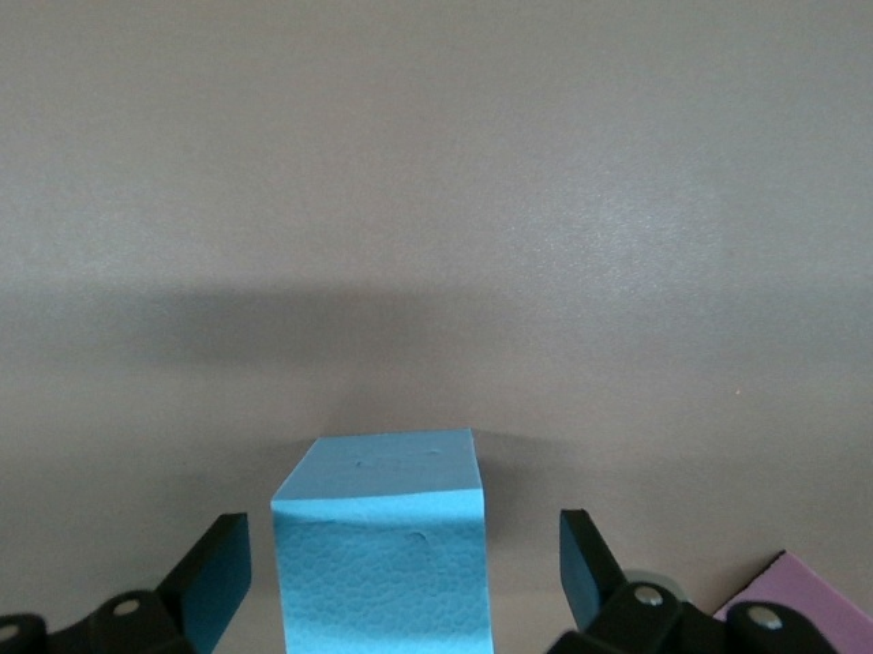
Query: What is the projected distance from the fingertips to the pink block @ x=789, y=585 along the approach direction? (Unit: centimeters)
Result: That'd be 2.8cm.
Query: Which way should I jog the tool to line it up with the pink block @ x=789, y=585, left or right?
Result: That's right.
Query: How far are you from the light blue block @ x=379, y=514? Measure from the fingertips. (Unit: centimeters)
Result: About 2.4cm.
